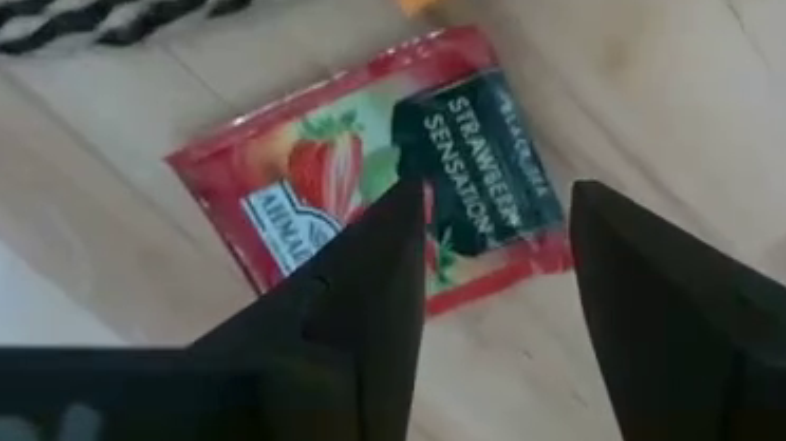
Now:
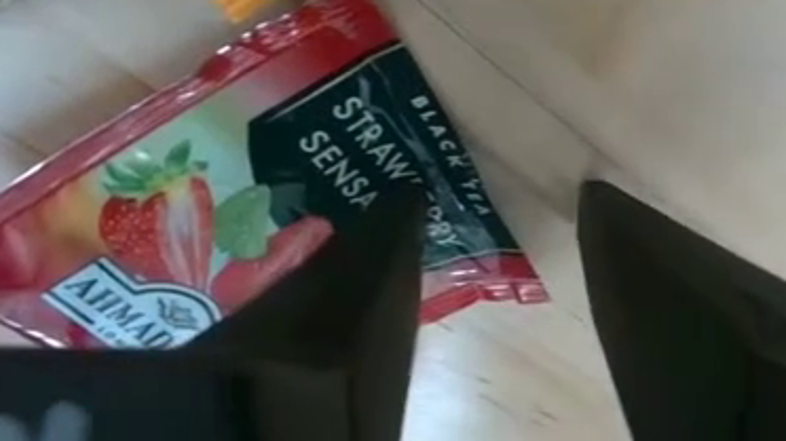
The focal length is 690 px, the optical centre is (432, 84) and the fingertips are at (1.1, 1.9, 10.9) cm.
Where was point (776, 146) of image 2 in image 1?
[733, 143]
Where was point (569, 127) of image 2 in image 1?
[598, 124]
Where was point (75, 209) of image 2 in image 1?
[277, 143]
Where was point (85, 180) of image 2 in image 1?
[288, 124]
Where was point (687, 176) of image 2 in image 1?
[676, 165]
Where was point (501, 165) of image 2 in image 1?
[557, 155]
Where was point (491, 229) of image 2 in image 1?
[546, 207]
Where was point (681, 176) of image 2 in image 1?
[672, 165]
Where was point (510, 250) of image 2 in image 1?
[556, 226]
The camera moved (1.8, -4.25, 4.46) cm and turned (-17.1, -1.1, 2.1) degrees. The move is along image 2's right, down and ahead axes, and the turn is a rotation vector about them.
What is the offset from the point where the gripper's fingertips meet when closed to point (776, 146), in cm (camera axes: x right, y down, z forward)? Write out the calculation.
In image 1: (733, 143)
Lens distortion: small
Without the rotation = (733, 143) rotated by (17.1, 1.1, -2.1) degrees = (754, -78)
Shift in y = -78 - 146 = -224 px
Pixels from centre = -78 - 84 = -162 px
Depth = (focal length * move down - pixels from centre * move ahead) / shift = (690 * (-4.25) - (-162) * 4.46) / (-224) = (-2932.5 - (-722.52)) / (-224) = -2209.98 / (-224) = 9.9 cm
Right of the camera = (x - centre x) * depth / focal length = (776 - 432) * 9.9 / 690 = 4.9 cm
Down from the camera = (y - centre y) * depth / focal length = (146 - 84) * 9.9 / 690 = 0.9 cm
From the fingertips = (right, down, depth) - fingertips = (4.9, 0.9, 9.9) - (1.1, 1.9, 10.9) = (3.8, -1.0, -1.0) cm
Between the fingers? maybe
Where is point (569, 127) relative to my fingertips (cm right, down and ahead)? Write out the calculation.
In image 1: (598, 124)
Lens distortion: small
Without the rotation = (598, 124) rotated by (17.1, 1.1, -2.1) degrees = (615, -92)
Shift in y = -92 - 127 = -219 px
Pixels from centre = -92 - 84 = -176 px
Depth = (focal length * move down - pixels from centre * move ahead) / shift = (690 * (-4.25) - (-176) * 4.46) / (-219) = (-2932.5 - (-784.96)) / (-219) = -2147.54 / (-219) = 9.8 cm
Right of the camera = (x - centre x) * depth / focal length = (569 - 432) * 9.8 / 690 = 1.9 cm
Down from the camera = (y - centre y) * depth / focal length = (127 - 84) * 9.8 / 690 = 0.6 cm
From the fingertips = (right, down, depth) - fingertips = (1.9, 0.6, 9.8) - (1.1, 1.9, 10.9) = (0.8, -1.3, -1.1) cm
Between the fingers? maybe
